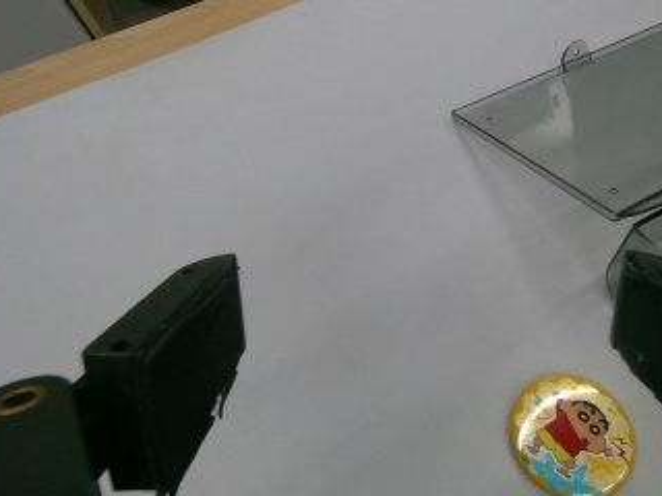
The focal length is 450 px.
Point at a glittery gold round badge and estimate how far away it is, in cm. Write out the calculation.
Pixel: (572, 430)
Opposite edges: (509, 435), (634, 435)
Apparent size = 634 - 509 = 125 px
Real size ≈ 4.4 cm
Distance from the camera = focal length * real size / apparent size = 450 * 4.4 / 125 = 15.8 cm
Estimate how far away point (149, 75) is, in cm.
31.1
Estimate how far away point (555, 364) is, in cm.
18.2
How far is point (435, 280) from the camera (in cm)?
20.8
